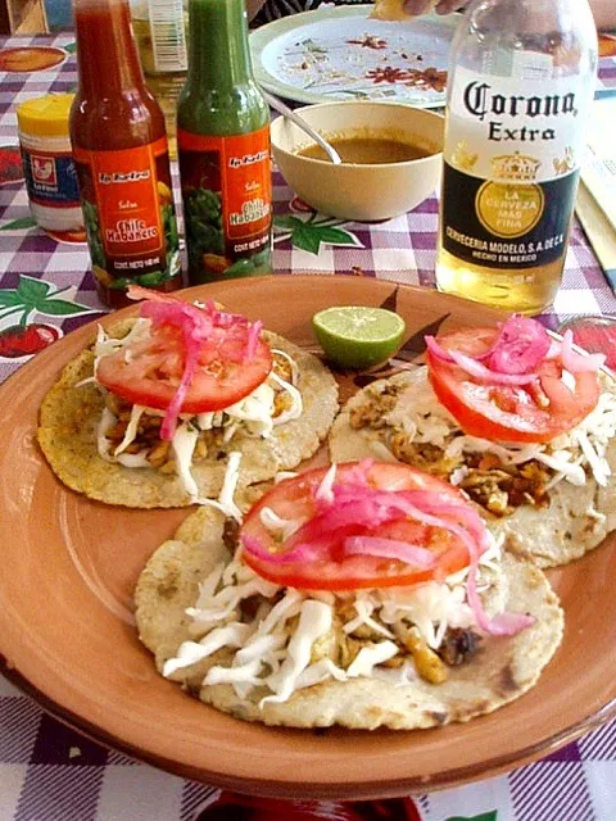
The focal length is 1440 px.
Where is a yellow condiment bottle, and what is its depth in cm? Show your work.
Location: (49, 162)
Edge pixels: (40, 98), (59, 230)
Span in pixels = sqrt((59 - 40)^2 + (230 - 98)^2) = 133 px
Real span: about 9.7 cm
Distance from the camera = focal length * real span / span in pixels = 1440 * 9.7 / 133 = 105.0 cm
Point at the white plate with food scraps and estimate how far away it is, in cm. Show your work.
Location: (353, 57)
Edge pixels: (253, 54), (448, 59)
Span in pixels = sqrt((448 - 253)^2 + (59 - 54)^2) = 195 px
Real span: about 17.6 cm
Distance from the camera = focal length * real span / span in pixels = 1440 * 17.6 / 195 = 130.0 cm
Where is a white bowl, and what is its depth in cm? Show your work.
Location: (361, 177)
Edge pixels: (273, 158), (440, 159)
Span in pixels = sqrt((440 - 273)^2 + (159 - 158)^2) = 167 px
Real span: about 12.3 cm
Distance from the camera = focal length * real span / span in pixels = 1440 * 12.3 / 167 = 106.1 cm
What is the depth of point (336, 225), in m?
1.09
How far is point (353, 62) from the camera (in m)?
1.29
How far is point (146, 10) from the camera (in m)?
1.06
